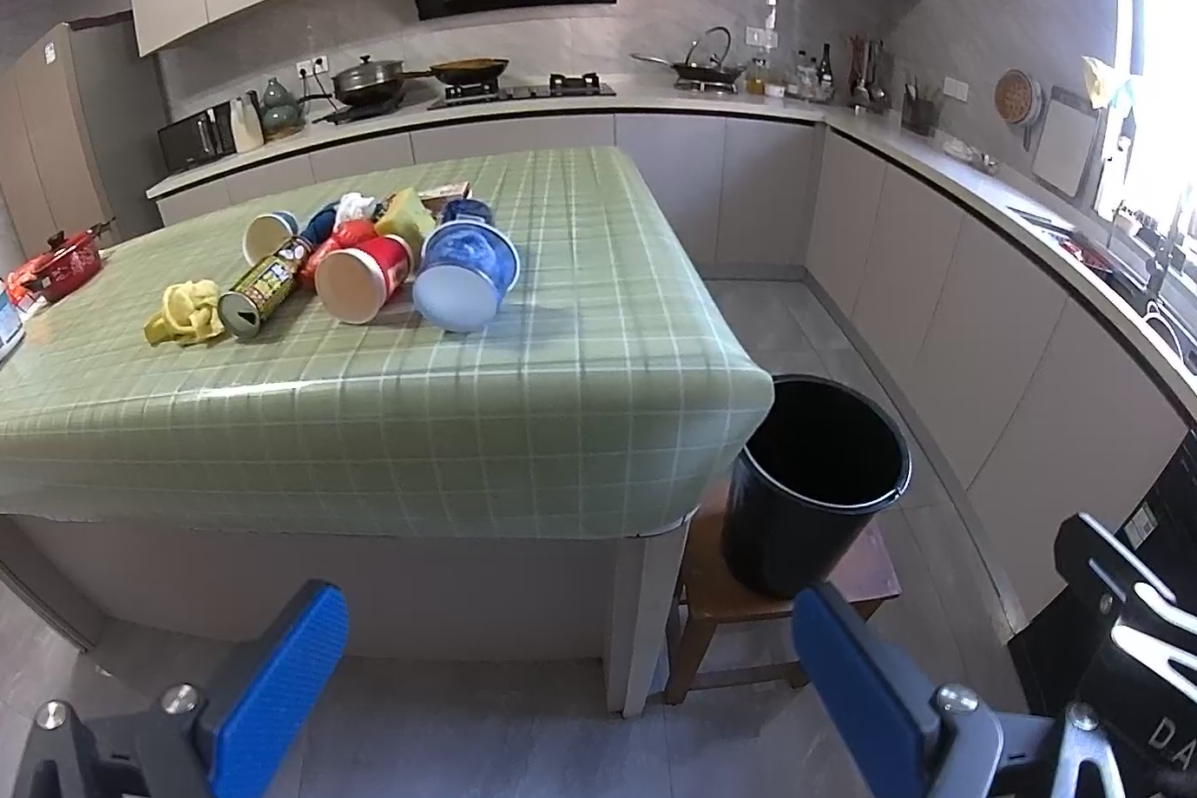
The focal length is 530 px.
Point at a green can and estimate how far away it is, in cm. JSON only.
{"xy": [267, 282], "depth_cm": 41.8}
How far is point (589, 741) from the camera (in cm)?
89.6
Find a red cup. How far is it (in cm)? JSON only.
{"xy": [359, 279], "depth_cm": 39.0}
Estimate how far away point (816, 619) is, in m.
0.10
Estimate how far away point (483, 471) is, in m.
0.37
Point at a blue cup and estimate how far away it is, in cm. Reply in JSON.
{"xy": [470, 263], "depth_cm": 34.5}
